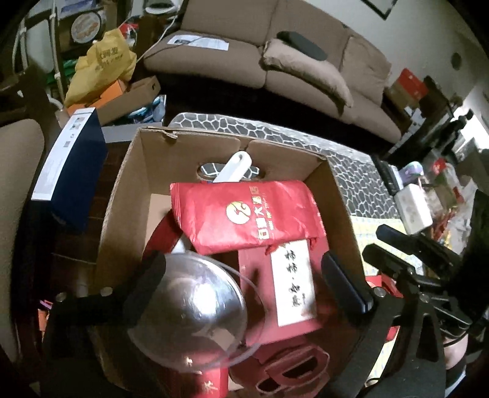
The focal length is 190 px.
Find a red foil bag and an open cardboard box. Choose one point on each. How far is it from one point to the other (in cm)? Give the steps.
Red foil bag: pixel (244, 214), depth ≈ 19.0 cm
Open cardboard box: pixel (232, 140), depth ≈ 21.2 cm
Difference across the image ≈ 8.4 cm
Depth difference = 21.2 - 19.0 = 2.2 cm
Total distance = sqrt(difference across the image^2 + depth difference^2) = sqrt(8.4^2 + 2.2^2) = 8.7 cm
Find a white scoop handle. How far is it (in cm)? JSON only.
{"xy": [235, 167], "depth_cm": 21.6}
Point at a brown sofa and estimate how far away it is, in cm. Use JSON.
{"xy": [244, 52], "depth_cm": 80.7}
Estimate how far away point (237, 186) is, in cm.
20.4
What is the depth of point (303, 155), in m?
0.244
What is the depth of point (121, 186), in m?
0.146
